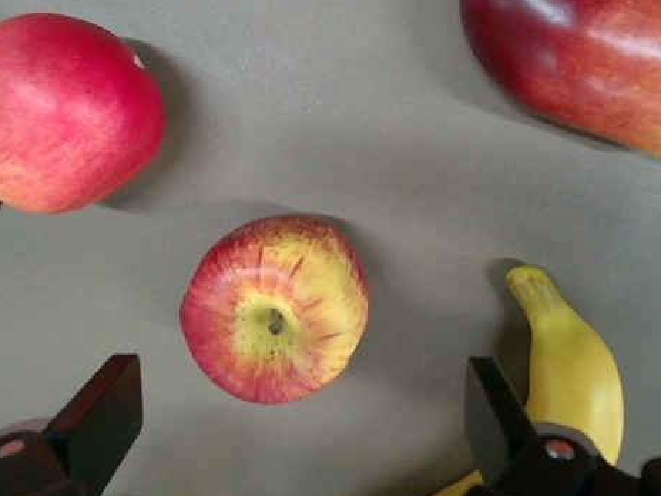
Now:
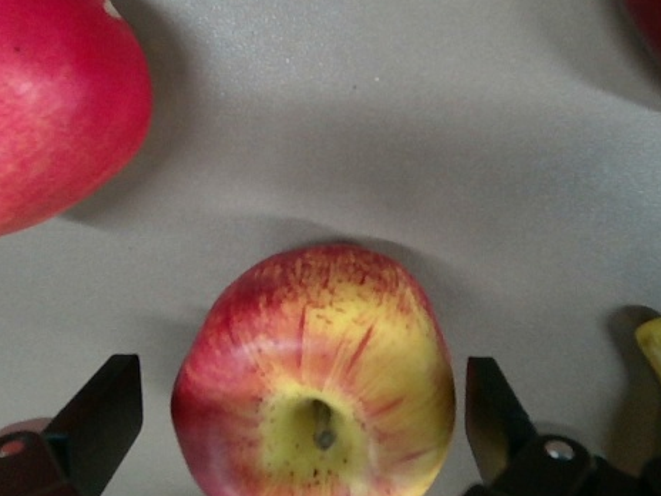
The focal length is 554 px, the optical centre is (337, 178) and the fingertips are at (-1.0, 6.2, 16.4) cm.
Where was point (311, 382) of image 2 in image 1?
[266, 291]
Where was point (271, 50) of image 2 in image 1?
[246, 85]
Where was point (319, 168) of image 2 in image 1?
[281, 166]
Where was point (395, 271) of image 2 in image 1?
[326, 229]
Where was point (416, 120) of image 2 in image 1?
[347, 131]
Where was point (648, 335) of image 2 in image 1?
[511, 277]
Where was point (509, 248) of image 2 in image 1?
[416, 219]
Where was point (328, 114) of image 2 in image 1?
[286, 128]
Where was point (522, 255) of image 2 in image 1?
[425, 224]
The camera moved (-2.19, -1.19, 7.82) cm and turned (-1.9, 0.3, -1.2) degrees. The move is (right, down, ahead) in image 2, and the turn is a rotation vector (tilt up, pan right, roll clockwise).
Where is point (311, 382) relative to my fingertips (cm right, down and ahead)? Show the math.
In image 1: (266, 291)
Lens distortion: small
With the camera's turn undone = (266, 291) rotated by (1.9, -0.3, 1.2) degrees = (261, 271)
Parallax in y = 271 - 382 = -111 px
Pixels from centre = 271 - 178 = 93 px
Depth = (focal length * move down - pixels from centre * move ahead) / parallax = (554 * (-1.19) - 93 * 7.82) / (-111) = (-659.26 - 727.26) / (-111) = -1386.52 / (-111) = 12.5 cm
Right of the camera = (x - centre x) * depth / focal length = (311 - 337) * 12.5 / 554 = -0.6 cm
Down from the camera = (y - centre y) * depth / focal length = (382 - 178) * 12.5 / 554 = 4.6 cm
From the fingertips = (right, down, depth) - fingertips = (-0.6, 4.6, 12.5) - (-1.0, 6.2, 16.4) = (0.4, -1.6, -3.9) cm
Between the fingers? no
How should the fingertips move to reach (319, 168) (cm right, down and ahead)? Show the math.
In image 1: (281, 166)
Lens distortion: small
With the camera's turn undone = (281, 166) rotated by (1.9, -0.3, 1.2) degrees = (278, 146)
Parallax in x = 278 - 319 = -41 px
Pixels from centre = 278 - 337 = -59 px
Depth = (focal length * move right - pixels from centre * move ahead) / parallax = (554 * (-2.19) - (-59) * 7.82) / (-41) = (-1213.26 - (-461.38)) / (-41) = -751.88 / (-41) = 18.3 cm
Right of the camera = (x - centre x) * depth / focal length = (319 - 337) * 18.3 / 554 = -0.6 cm
Down from the camera = (y - centre y) * depth / focal length = (168 - 178) * 18.3 / 554 = -0.3 cm
From the fingertips = (right, down, depth) - fingertips = (-0.6, -0.3, 18.3) - (-1.0, 6.2, 16.4) = (0.4, -6.5, 1.9) cm
Between the fingers? no
